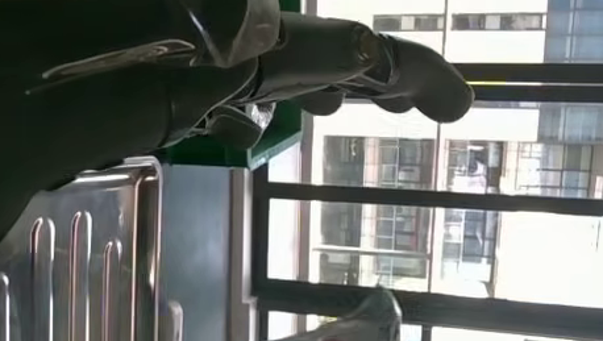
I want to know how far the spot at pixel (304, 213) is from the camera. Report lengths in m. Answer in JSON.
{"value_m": 3.22}
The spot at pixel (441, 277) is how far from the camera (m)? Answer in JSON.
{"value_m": 3.03}
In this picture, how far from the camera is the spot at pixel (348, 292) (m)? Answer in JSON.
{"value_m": 3.17}
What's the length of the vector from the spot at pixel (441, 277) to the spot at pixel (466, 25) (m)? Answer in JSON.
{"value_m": 1.30}
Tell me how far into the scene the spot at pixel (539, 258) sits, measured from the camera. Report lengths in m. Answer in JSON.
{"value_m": 2.88}
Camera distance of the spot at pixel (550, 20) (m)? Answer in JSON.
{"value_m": 2.76}
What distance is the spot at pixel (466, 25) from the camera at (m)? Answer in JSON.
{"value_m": 2.86}
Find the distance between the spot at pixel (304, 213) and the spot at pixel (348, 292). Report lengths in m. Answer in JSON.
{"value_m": 0.51}
